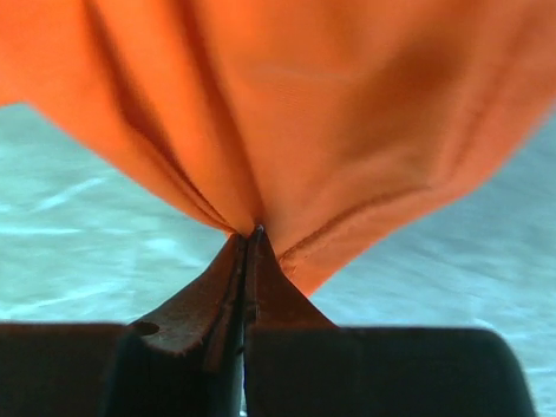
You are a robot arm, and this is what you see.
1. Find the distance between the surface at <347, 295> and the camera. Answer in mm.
184 mm
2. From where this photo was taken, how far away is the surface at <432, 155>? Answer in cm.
12.0 cm
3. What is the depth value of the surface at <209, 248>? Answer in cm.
16.0 cm
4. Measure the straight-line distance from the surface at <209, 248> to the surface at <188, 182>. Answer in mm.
38 mm
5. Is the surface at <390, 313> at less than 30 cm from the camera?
yes
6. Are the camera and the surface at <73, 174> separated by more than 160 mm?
no
